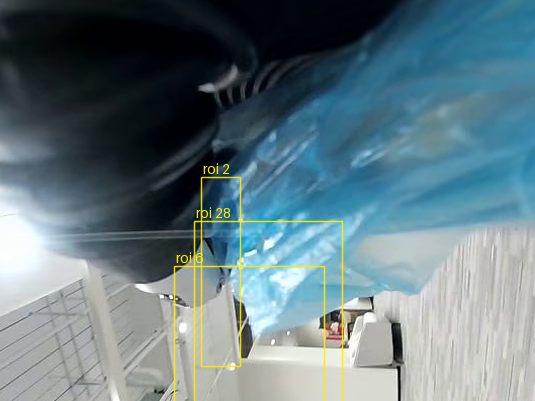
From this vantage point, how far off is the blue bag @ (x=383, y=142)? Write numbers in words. eight centimetres
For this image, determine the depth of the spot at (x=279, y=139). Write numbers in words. eight centimetres
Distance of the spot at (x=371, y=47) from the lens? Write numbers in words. seven centimetres
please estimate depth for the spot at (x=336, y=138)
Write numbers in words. eight centimetres
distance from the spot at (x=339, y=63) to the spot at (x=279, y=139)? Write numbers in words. two centimetres
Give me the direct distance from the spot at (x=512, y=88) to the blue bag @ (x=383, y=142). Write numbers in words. four centimetres
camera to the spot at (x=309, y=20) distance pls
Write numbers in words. six centimetres
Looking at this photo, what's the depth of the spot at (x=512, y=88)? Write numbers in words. eight centimetres
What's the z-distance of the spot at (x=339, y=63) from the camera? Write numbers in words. seven centimetres
